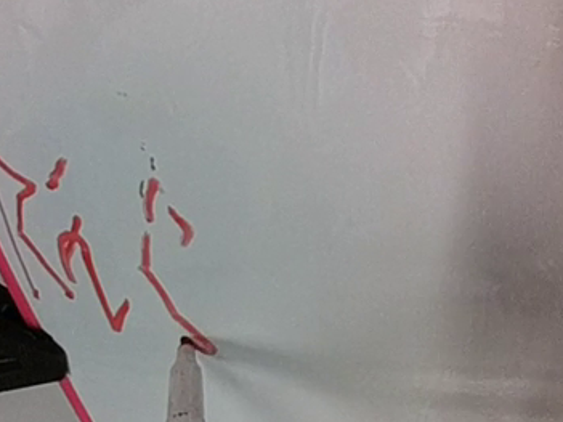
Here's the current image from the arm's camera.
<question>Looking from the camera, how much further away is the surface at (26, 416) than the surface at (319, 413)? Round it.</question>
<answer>Something like 0.22 meters.</answer>
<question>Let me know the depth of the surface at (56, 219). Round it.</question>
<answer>0.14 meters from the camera.</answer>
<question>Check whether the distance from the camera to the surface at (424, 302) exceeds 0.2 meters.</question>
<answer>no</answer>
